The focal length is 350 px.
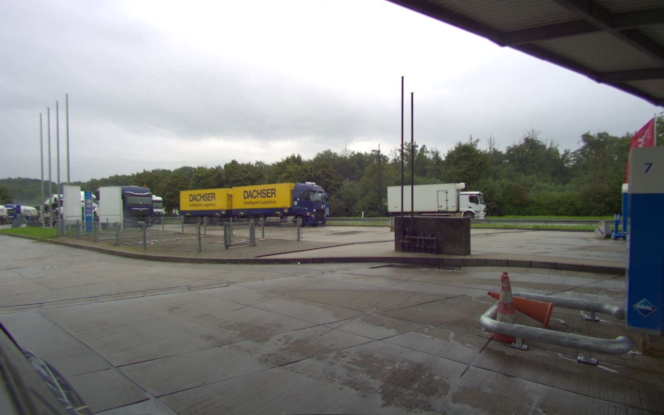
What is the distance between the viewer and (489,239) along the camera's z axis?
55.7 ft

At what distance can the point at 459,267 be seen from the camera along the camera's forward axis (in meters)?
8.98

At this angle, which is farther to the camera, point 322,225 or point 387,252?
point 322,225

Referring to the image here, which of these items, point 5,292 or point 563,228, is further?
point 563,228

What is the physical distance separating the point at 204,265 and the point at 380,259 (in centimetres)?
490

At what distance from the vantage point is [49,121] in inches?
1118

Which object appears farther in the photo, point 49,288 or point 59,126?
point 59,126

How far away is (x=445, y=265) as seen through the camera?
9.14 metres

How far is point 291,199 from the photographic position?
3170 centimetres

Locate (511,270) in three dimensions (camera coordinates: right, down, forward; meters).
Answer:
(4.26, 1.44, 7.95)

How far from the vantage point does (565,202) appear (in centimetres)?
3787

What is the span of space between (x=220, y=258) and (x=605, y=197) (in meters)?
40.6

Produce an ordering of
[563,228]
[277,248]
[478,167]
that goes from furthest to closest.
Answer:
[478,167], [563,228], [277,248]

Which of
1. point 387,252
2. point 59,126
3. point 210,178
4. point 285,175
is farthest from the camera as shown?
point 210,178

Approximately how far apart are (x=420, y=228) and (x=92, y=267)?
942 cm

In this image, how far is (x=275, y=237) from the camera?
15.7m

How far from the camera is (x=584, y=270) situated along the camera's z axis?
25.6 ft

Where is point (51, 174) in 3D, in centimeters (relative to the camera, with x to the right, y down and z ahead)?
(-2279, -253, 2855)

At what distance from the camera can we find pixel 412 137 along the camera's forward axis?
10188 mm

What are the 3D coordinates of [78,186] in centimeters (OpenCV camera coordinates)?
(-1580, -121, 2193)

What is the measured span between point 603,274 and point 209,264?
958cm

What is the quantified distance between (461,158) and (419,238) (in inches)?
1467

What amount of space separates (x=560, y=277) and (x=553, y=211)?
37754 mm
